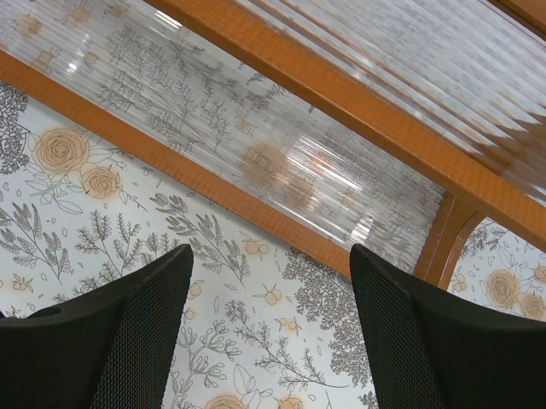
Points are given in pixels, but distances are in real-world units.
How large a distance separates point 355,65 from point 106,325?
35.1 cm

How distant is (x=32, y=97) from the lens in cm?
26.1

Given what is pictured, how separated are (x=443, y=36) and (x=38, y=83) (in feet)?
1.356

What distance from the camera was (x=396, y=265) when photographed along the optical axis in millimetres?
324

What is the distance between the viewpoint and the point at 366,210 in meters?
0.325

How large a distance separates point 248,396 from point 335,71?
257 mm

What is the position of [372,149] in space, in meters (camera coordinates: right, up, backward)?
(0.099, 0.059, -0.336)

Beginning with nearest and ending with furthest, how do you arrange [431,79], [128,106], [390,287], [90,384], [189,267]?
[90,384] → [390,287] → [189,267] → [128,106] → [431,79]

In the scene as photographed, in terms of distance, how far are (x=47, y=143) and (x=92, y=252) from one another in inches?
3.91

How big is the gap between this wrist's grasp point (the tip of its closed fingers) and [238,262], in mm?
150

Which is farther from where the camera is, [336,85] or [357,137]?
[357,137]

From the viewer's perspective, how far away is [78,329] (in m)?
0.065

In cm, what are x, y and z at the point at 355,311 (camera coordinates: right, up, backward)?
(7.6, -9.5, -30.8)

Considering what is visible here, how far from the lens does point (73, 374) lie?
64 millimetres

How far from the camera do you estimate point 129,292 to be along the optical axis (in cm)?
9.0

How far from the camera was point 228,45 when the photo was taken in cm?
15.4

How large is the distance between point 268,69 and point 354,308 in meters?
0.233

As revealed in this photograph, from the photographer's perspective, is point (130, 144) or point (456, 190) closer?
point (456, 190)

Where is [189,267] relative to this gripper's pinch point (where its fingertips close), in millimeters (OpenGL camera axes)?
(-36, -7, 0)

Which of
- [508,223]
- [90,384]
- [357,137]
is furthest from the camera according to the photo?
[357,137]

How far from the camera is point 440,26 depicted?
385 millimetres

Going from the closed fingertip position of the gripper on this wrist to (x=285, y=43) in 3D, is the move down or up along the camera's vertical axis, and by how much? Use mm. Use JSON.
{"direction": "up", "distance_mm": 97}

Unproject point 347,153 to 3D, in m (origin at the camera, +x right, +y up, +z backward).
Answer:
(0.073, 0.053, -0.329)

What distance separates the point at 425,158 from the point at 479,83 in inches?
11.83

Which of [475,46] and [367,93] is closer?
[367,93]

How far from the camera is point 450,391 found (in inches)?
2.67

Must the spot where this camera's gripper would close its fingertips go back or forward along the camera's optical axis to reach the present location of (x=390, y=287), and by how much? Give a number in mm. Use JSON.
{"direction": "back", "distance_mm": 51}
